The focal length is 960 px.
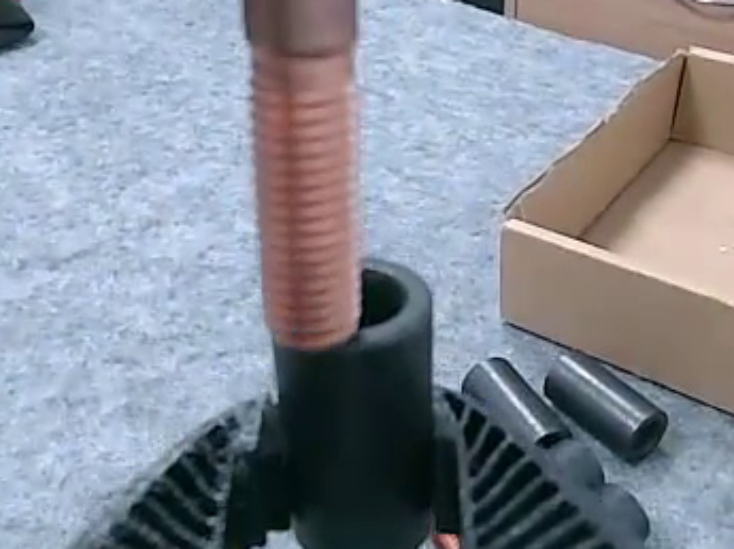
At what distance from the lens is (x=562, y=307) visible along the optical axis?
300 mm

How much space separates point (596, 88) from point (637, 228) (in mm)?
114

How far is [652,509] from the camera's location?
25.5 centimetres

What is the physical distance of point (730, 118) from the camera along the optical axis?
1.271 feet

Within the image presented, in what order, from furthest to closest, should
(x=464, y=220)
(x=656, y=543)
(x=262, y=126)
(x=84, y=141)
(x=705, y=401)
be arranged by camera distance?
(x=84, y=141)
(x=464, y=220)
(x=705, y=401)
(x=656, y=543)
(x=262, y=126)

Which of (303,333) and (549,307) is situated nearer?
(303,333)

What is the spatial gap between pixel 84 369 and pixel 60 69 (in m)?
0.235

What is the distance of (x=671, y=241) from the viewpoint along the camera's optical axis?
0.347 meters

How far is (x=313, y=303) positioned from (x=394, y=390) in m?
0.016

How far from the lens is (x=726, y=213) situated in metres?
0.358

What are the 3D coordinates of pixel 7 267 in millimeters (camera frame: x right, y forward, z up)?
(-132, 363, 3)

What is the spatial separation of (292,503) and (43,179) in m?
0.321

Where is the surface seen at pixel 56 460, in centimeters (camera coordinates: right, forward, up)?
(-9.0, 28.7, -5.4)

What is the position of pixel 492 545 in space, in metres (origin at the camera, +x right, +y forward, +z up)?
(0.013, 0.100, -0.028)

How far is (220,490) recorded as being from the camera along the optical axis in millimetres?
108

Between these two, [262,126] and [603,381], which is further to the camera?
[603,381]

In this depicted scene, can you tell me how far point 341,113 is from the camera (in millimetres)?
102

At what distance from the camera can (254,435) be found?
0.120m

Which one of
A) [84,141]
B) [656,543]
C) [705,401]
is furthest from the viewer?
[84,141]

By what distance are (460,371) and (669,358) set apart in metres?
0.064

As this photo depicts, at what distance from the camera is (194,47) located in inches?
19.94

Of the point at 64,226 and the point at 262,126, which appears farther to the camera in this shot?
the point at 64,226

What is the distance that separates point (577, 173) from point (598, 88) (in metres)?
0.123
